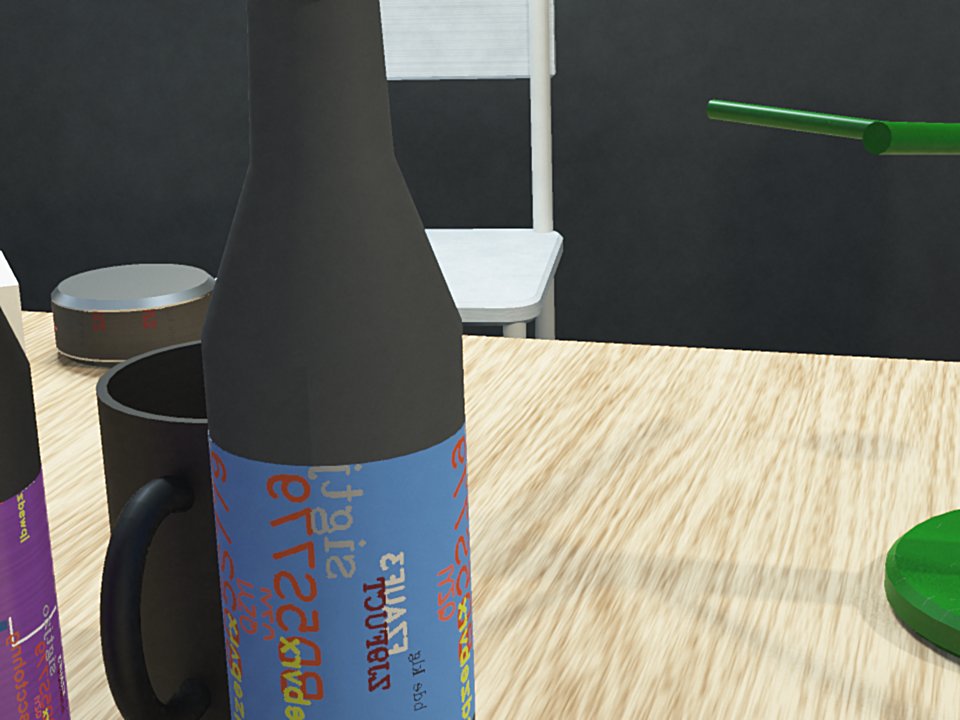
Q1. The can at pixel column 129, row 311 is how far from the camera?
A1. 82.3 centimetres

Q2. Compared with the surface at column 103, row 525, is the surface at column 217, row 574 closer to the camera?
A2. yep

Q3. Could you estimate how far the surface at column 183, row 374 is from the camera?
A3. 49.5 centimetres

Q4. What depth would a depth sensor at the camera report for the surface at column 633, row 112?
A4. 302.5 centimetres

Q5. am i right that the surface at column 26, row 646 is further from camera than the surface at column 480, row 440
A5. nope

